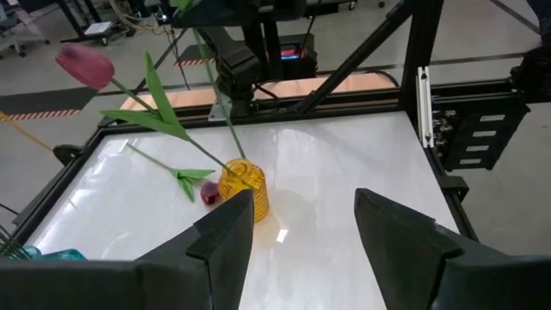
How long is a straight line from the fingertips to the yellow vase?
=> Approx. 311 mm.
